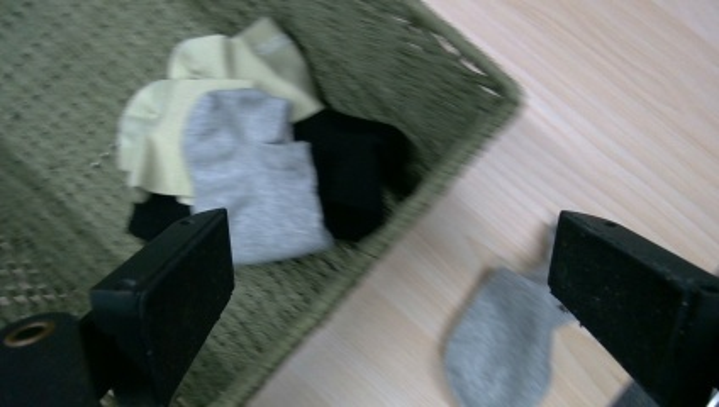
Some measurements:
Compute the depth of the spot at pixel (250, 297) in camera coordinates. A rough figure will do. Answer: 25 cm
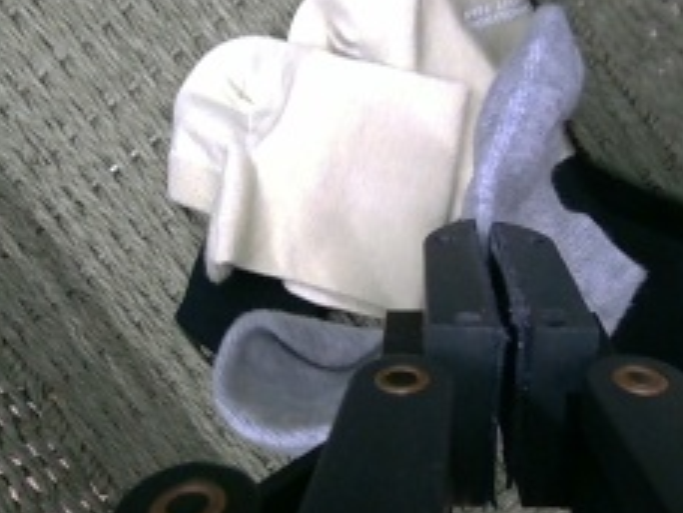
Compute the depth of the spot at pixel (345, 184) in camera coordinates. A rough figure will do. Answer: 22 cm
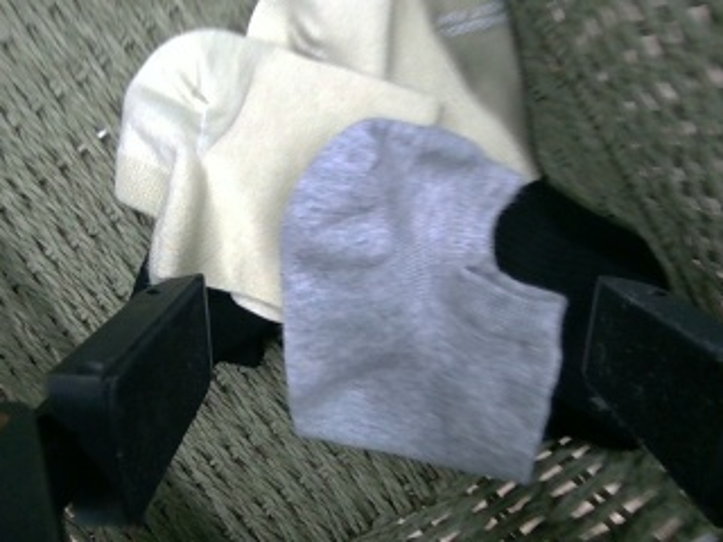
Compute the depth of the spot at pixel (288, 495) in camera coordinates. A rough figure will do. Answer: 20 cm
